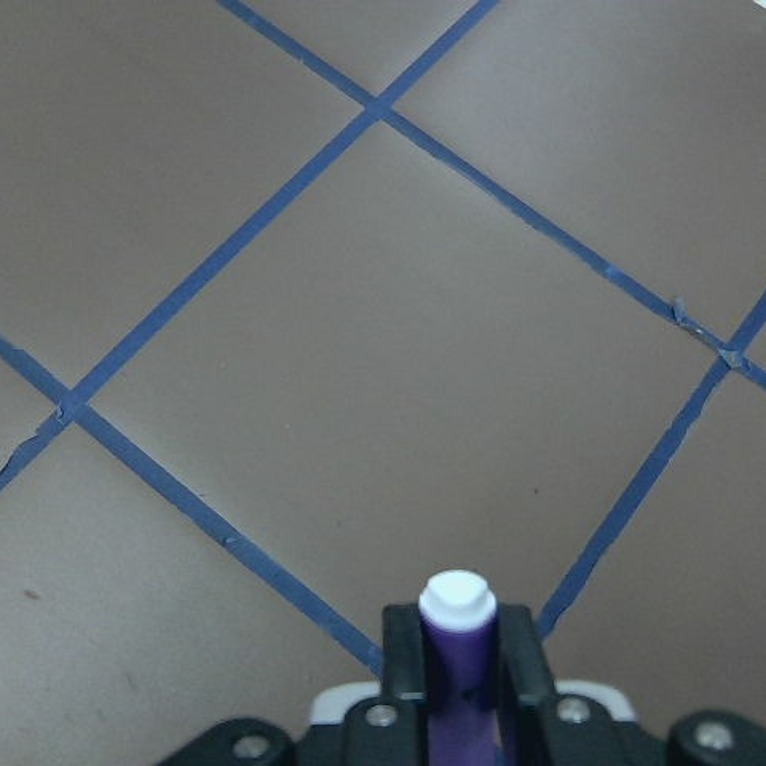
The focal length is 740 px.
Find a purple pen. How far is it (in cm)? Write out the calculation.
Location: (455, 602)
Edges: (428, 667), (493, 667)
Size in the image = 493 - 428 = 65 px
True size ~ 1.2 cm
Distance = focal length * true size / size in the image = 740 * 1.2 / 65 = 13.7 cm
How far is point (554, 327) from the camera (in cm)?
39.7
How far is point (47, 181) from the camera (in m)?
0.402
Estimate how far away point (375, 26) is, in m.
0.456
